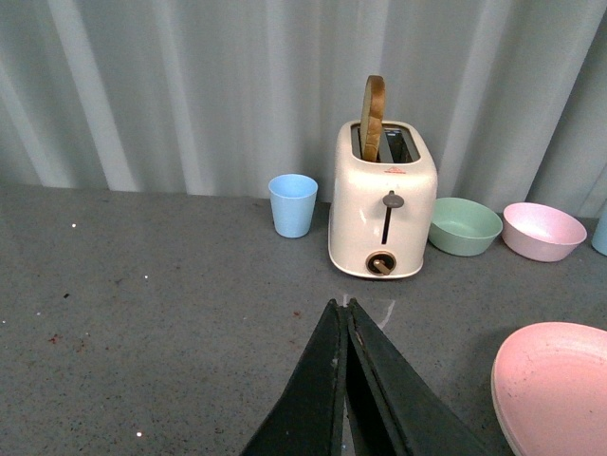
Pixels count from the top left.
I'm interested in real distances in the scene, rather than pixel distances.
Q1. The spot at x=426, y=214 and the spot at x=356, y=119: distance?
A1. Around 226 millimetres, point to point.

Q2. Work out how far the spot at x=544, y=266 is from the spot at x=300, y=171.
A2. Around 432 millimetres, point to point.

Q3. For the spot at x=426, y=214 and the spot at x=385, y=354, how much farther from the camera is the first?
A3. Looks like 413 millimetres.

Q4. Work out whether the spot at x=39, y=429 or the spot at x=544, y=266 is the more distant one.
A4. Looks like the spot at x=544, y=266.

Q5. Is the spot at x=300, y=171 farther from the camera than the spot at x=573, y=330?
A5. Yep.

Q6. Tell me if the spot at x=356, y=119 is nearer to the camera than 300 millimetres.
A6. Nope.

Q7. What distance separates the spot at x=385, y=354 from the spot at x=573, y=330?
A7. It's about 465 millimetres.

